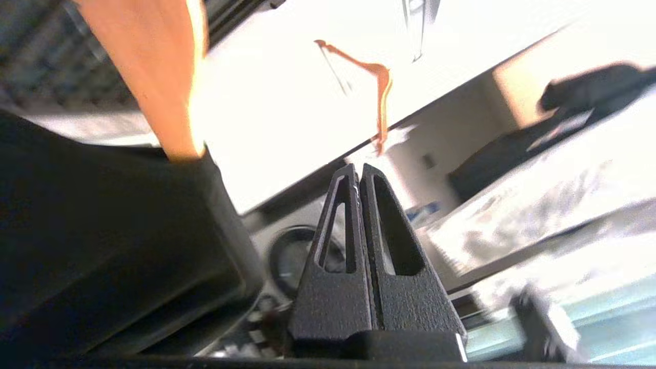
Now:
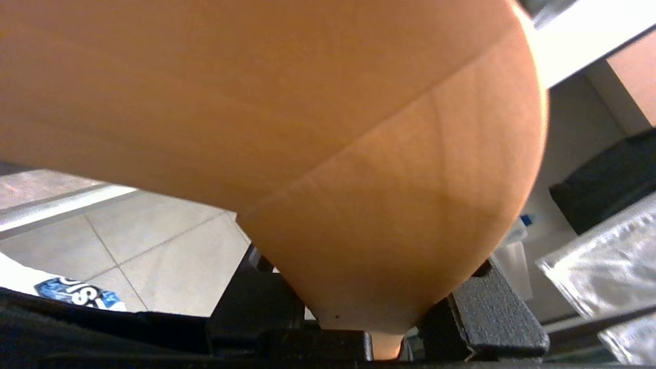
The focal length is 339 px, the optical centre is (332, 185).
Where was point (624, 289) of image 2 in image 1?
[486, 249]
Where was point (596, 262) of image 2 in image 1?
[466, 229]
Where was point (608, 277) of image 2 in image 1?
[474, 240]
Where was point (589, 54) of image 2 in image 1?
[476, 65]
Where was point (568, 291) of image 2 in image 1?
[447, 254]
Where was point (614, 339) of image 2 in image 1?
[478, 290]
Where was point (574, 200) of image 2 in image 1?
[461, 185]
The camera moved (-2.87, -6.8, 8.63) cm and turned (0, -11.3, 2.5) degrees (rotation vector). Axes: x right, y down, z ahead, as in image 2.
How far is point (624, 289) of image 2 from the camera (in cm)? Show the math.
Same point in image 1: (486, 249)
Lens distortion: small
With the camera's turn undone = (486, 249) rotated by (0, 11.3, -2.5) degrees = (579, 248)
Parallax in x = 579 - 624 = -45 px
Pixels from centre = 579 - 332 = 247 px
Depth = (focal length × move right - pixels from centre × move ahead) / parallax = (339 × (-2.87) - 247 × 8.63) / (-45) = (-972.93 - 2131.61) / (-45) = -3104.54 / (-45) = 69.0 cm
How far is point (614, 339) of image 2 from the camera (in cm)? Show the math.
Same point in image 1: (478, 290)
Lens distortion: small
With the camera's turn undone = (478, 290) rotated by (0, 11.3, -2.5) degrees = (571, 294)
Parallax in y = 294 - 339 = -45 px
Pixels from centre = 294 - 185 = 109 px
Depth = (focal length × move down - pixels from centre × move ahead) / parallax = (339 × (-6.8) - 109 × 8.63) / (-45) = (-2305.2 - 940.67) / (-45) = -3245.87 / (-45) = 72.1 cm
